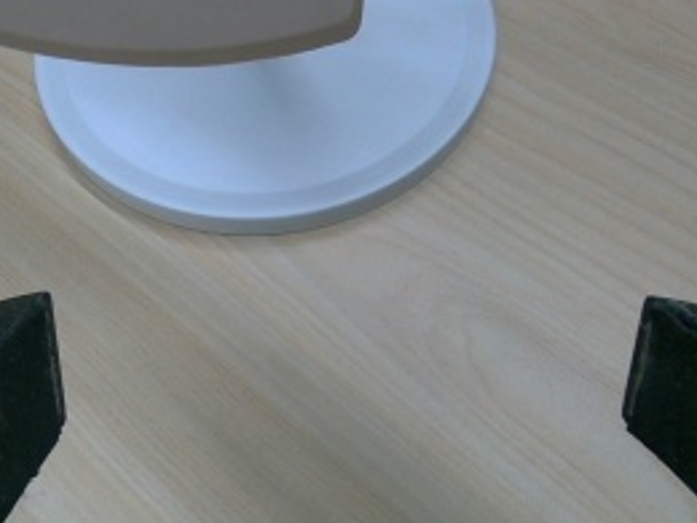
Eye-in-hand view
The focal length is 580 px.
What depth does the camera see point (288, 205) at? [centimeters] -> 22.3 centimeters
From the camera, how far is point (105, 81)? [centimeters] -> 24.9 centimeters
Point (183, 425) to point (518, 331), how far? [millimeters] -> 124 millimeters
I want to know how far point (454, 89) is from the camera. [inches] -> 9.9 inches
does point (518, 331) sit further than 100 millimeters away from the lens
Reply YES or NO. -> YES
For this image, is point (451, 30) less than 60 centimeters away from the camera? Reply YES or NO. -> YES
